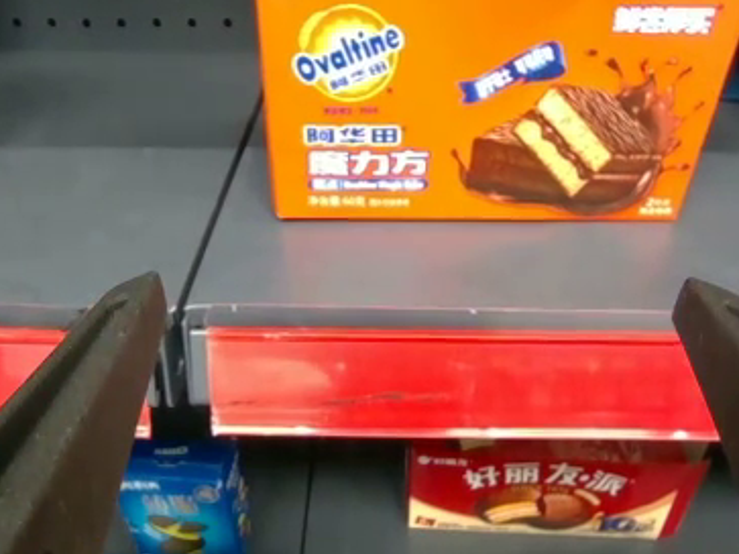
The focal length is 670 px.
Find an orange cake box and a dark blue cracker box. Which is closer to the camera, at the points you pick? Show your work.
Orange cake box: at (495, 80), depth ≈ 24.3 cm
Dark blue cracker box: at (184, 497), depth ≈ 52.8 cm
Depths: 24.3 < 52.8
Answer: orange cake box
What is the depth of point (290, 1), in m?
0.219
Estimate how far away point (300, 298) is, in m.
0.244
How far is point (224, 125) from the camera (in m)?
0.361
